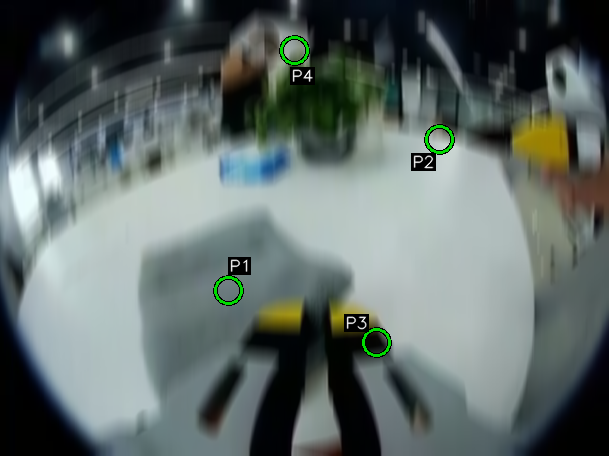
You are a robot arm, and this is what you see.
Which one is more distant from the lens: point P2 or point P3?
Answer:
point P2
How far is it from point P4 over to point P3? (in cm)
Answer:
400.9 centimetres
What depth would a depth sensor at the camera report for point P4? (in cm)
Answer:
263.3 centimetres
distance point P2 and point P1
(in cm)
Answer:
124.1 centimetres
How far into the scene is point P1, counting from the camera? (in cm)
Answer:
13.3 centimetres
